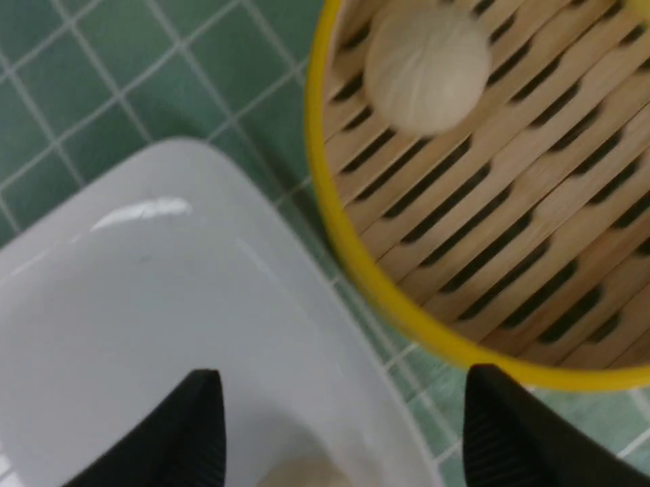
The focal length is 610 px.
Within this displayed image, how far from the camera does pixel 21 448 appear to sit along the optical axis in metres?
0.30

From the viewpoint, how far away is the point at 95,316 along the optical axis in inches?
12.33

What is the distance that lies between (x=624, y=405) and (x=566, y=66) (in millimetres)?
165

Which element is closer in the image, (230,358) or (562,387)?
(562,387)

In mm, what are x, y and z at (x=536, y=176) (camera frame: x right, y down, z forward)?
(99, -31, 290)

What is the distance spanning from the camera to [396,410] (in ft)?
0.95

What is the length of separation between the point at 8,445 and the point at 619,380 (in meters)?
0.28

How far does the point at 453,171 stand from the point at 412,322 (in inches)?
3.24

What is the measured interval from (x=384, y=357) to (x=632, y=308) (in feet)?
0.38

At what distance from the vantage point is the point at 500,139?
293 millimetres

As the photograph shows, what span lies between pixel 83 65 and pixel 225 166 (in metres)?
0.10

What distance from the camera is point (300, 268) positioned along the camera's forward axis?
0.30 m

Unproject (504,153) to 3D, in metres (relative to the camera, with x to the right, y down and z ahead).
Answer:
(0.085, -0.042, 0.292)

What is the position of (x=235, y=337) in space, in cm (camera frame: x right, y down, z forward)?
(-4.5, 4.7, 30.7)

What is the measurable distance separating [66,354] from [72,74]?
0.503 feet

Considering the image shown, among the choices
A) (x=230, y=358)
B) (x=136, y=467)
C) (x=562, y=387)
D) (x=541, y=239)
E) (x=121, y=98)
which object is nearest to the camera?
(x=136, y=467)

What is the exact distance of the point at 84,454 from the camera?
301 mm

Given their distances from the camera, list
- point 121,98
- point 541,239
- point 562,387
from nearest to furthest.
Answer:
point 562,387 < point 541,239 < point 121,98

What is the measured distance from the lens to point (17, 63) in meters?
0.34

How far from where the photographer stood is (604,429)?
0.976 ft

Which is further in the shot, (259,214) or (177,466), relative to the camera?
(259,214)

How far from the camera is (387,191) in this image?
11.53 inches

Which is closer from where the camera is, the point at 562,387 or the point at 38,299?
the point at 562,387
